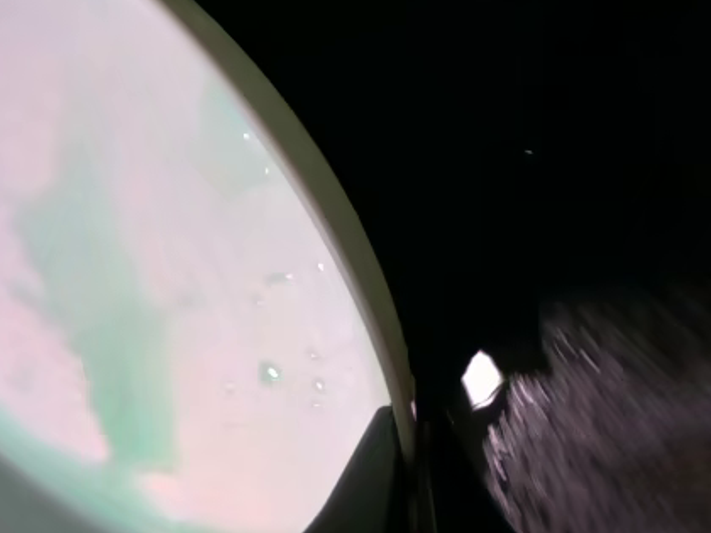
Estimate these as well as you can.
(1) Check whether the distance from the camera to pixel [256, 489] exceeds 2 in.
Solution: Yes.
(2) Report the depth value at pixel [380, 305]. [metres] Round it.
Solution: About 0.11 m.
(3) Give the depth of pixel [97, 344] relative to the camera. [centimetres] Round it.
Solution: That's 14 cm.
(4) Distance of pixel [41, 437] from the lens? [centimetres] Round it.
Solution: The camera is 17 cm from pixel [41, 437].
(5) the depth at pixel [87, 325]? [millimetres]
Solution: 142 mm.
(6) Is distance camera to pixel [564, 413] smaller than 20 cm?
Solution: Yes.
